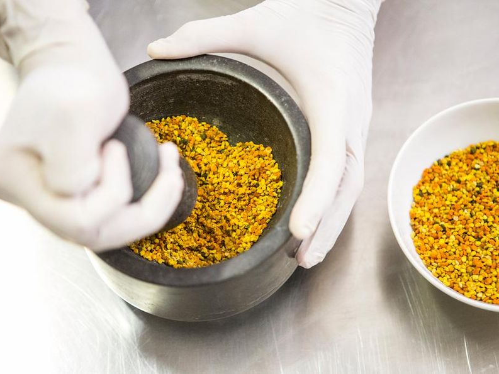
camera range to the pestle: 48.4 cm
